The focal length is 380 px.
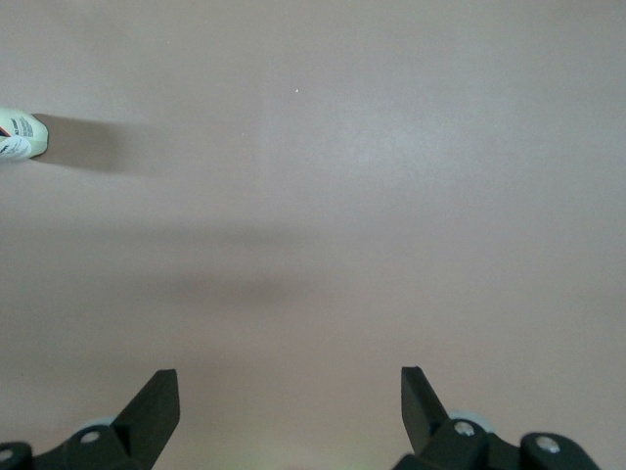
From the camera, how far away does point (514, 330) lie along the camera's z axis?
63.9 cm

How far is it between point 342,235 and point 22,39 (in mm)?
580

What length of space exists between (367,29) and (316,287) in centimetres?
41.0

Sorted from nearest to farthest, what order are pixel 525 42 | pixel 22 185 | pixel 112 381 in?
pixel 525 42
pixel 22 185
pixel 112 381

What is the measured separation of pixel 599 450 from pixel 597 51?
26.55 inches

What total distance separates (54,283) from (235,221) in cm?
32.9

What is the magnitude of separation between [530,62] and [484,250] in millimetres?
298

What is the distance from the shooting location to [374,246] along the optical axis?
24.42 inches

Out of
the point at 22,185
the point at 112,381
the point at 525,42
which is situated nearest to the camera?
the point at 525,42

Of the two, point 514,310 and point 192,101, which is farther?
point 514,310

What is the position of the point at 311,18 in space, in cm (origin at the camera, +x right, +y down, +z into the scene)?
(-0.6, -33.1, 57.0)

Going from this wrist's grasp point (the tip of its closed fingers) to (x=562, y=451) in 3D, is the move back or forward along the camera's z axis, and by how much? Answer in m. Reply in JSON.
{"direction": "back", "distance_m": 0.072}

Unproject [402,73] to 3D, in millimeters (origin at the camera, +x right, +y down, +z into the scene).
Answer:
(134, -250, 581)

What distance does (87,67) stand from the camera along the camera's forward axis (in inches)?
22.98

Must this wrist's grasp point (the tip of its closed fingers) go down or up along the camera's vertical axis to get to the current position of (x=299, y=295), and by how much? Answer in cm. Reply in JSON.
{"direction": "down", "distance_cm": 3.8}

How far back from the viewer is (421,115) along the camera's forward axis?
0.589 metres

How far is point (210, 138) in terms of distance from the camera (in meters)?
0.598

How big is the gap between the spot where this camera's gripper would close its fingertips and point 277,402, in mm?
554

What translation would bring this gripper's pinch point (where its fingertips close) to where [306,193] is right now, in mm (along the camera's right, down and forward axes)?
(-3, -129, 445)

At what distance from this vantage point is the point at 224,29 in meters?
0.574

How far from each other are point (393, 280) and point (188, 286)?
34.3 cm

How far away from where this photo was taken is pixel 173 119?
59.5 centimetres

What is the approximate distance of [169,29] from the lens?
575 millimetres

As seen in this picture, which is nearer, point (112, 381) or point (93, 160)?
point (93, 160)

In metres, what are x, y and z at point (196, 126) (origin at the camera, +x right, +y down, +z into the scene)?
(-0.188, -0.173, 0.596)

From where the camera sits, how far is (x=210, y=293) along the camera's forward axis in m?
0.635

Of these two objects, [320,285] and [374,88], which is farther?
[320,285]
